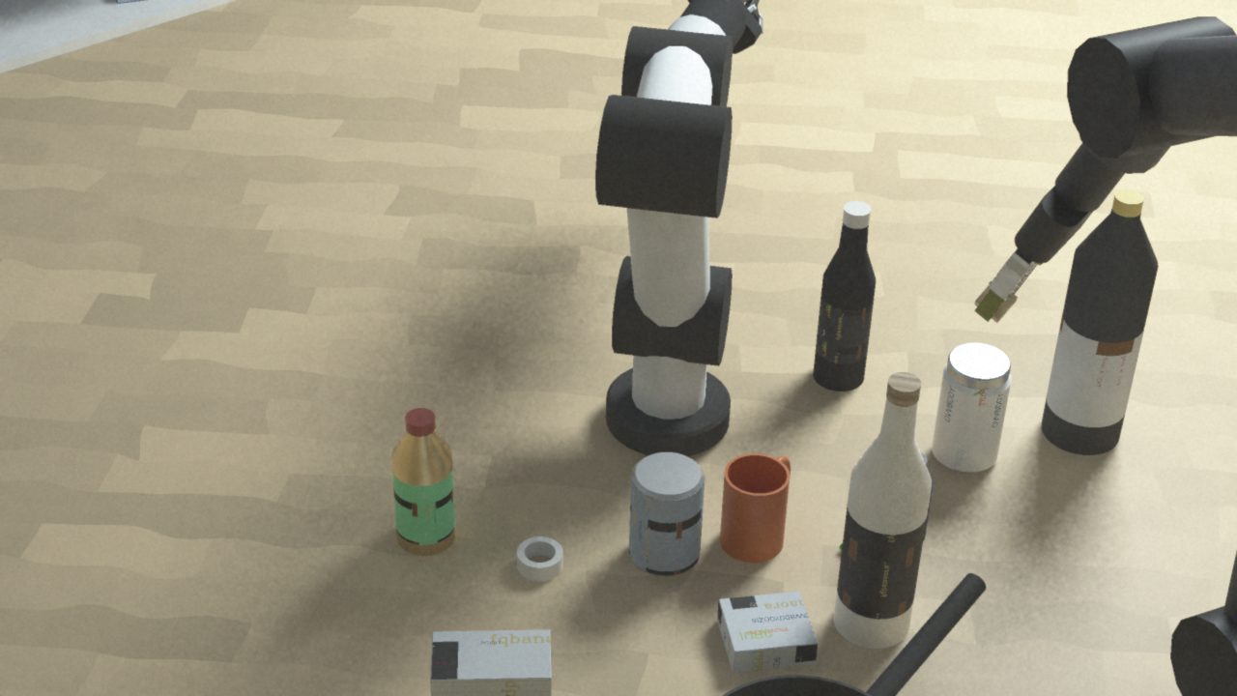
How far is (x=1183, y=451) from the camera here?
2157 millimetres

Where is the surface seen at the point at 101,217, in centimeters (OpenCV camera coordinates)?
(-66.9, -16.9, 249.7)

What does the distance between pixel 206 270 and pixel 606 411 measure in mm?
580

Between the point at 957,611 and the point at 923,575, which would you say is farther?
the point at 923,575

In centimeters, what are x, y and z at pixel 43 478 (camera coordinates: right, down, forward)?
(-61.9, 14.1, 207.7)

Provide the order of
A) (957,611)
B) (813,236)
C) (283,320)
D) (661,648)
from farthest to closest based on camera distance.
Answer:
(813,236) > (283,320) > (661,648) > (957,611)

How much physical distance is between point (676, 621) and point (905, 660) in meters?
0.287

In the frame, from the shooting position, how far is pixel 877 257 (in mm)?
2461

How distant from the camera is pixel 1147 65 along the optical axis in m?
1.604

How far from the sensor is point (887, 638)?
1.892 metres

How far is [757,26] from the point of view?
93.13 inches

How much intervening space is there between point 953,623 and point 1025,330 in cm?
67.9

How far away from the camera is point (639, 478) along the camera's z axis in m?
1.928

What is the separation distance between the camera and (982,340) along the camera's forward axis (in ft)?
7.611

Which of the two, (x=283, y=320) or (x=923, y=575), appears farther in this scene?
(x=283, y=320)

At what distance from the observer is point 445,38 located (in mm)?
2920

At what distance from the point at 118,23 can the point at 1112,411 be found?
1.612m
